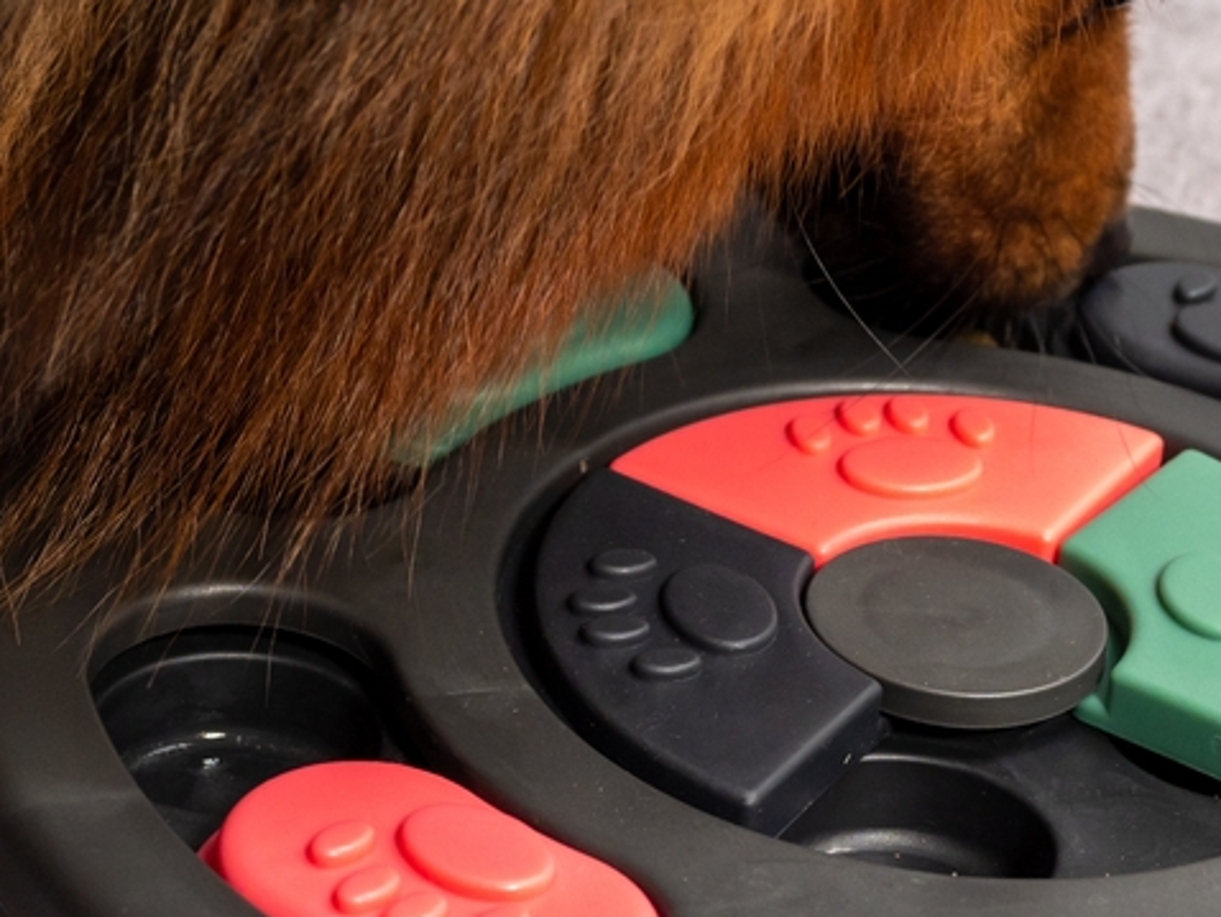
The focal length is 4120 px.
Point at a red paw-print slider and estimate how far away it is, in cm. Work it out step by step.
Pixel: (902, 471)
Endpoints: (616, 471), (1153, 471)
Apparent span = 1153 − 616 = 537 px
True span ≈ 7.0 cm
Depth = focal length × true span / apparent span = 4120 × 7.0 / 537 = 53.7 cm
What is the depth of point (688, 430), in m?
0.542
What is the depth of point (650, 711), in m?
0.487
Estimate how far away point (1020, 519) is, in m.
0.526
